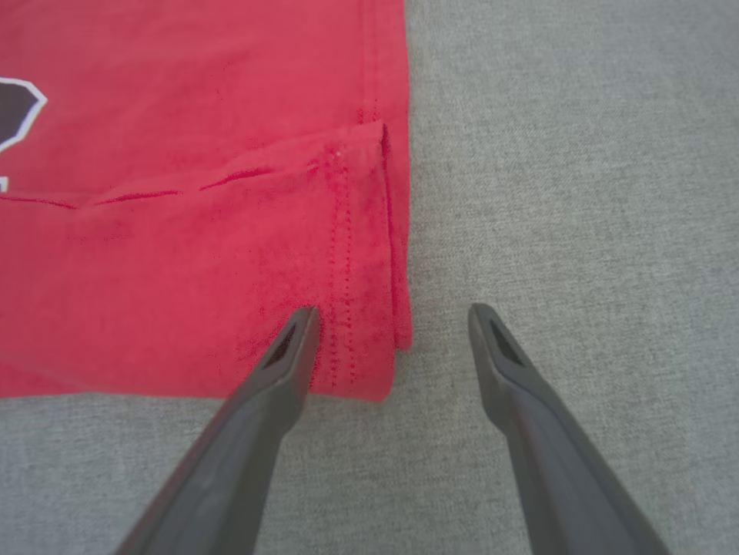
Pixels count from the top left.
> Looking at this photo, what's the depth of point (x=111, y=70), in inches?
6.5 inches
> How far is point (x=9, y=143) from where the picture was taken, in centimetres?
15.6 centimetres
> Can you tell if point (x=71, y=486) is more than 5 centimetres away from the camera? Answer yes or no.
Yes
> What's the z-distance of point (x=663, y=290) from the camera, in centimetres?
11.5 centimetres
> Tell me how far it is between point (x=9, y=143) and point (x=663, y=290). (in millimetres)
246 millimetres
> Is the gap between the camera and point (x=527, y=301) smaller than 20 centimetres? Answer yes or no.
Yes
